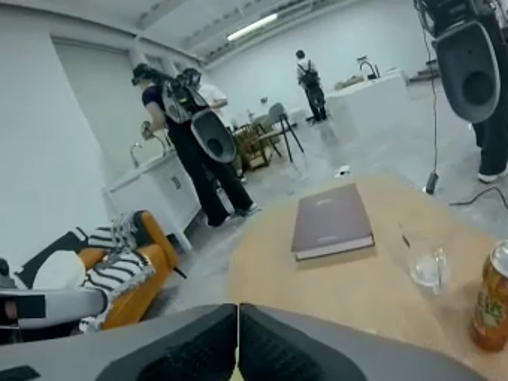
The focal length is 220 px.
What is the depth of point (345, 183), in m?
0.65
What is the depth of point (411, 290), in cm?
27.2
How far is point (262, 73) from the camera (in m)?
4.93
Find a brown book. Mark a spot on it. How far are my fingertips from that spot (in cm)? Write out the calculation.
Where the fingertips would meet: at (224, 297), depth ~ 10.7 cm
Brown book: at (333, 221), depth ~ 48.1 cm
Forward = object depth - fingertip depth = 48.1 - 10.7 = 37.4 cm
Right of the fingertips ~ 22.2 cm
Down from the fingertips ~ 1.6 cm
Total distance = sqrt(forward**2 + right**2 + down**2) = sqrt(37.4**2 + 22.2**2 + 1.6**2) = 43.5 cm
